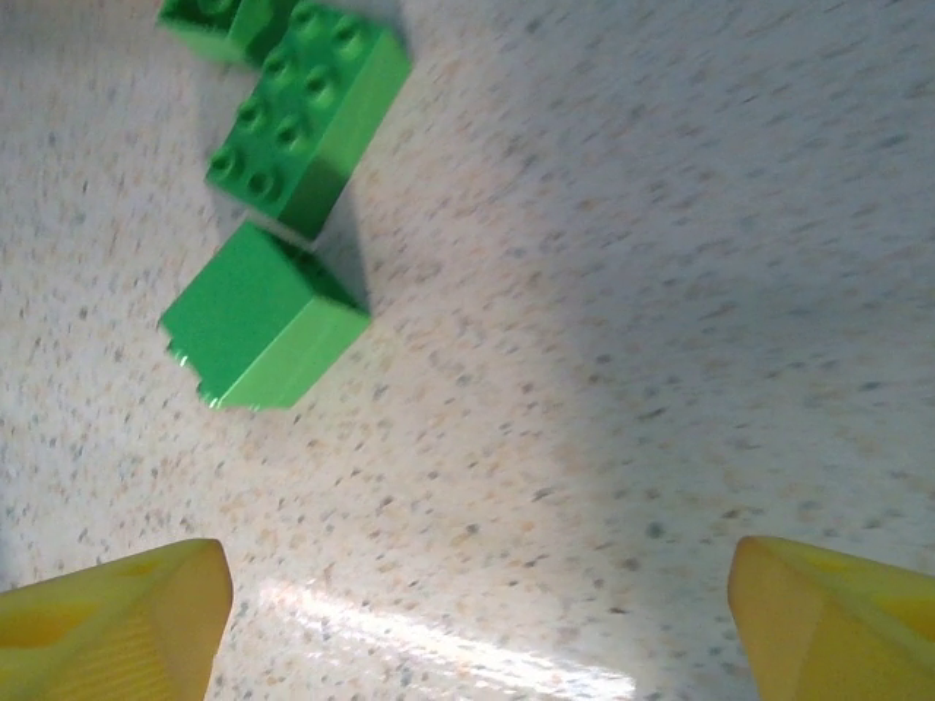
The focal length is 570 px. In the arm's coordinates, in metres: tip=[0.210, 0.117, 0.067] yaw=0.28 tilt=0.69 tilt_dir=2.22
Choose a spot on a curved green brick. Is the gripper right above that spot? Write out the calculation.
Curved green brick: at (225, 29)
Spot straight below the gripper: (542, 527)
Offset right in the image ≈ -0.088 m
Offset up in the image ≈ 0.148 m
Image right, in the arm's axes = (cos(yaw), sin(yaw)) = (cos(0.28), sin(0.28)) = (0.961, 0.276)
Image up, in the arm's axes = (-sin(yaw), cos(yaw)) = (-0.276, 0.961)
Move = offset right × image right + offset up × image up = -0.088 × (0.961, 0.276) + 0.148 × (-0.276, 0.961) = (-0.125, 0.118) m
Goal = tip + move = (0.210, 0.117) + (-0.125, 0.118) = (0.085, 0.235) m
Length of the move = √((-0.125)² + 0.118²) = 0.172 m
Lined up (within 0.02 m)? 0.172 ≥ 0.02, so no
